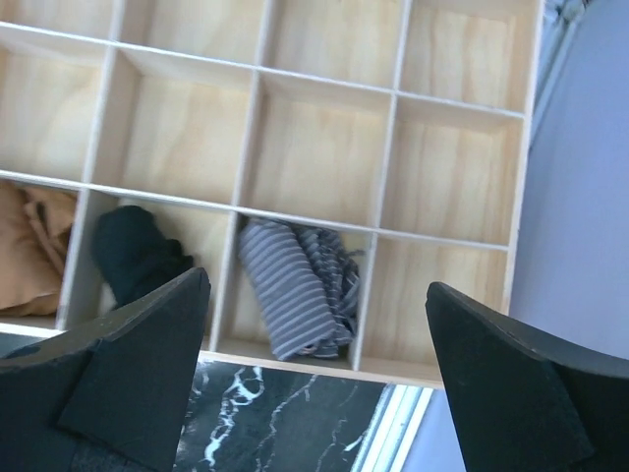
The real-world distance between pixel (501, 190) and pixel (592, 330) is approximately 13.6 cm.
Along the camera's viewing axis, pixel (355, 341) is 29.5 cm out.
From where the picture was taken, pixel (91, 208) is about 28.6 cm away.
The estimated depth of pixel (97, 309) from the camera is 31.3 cm.
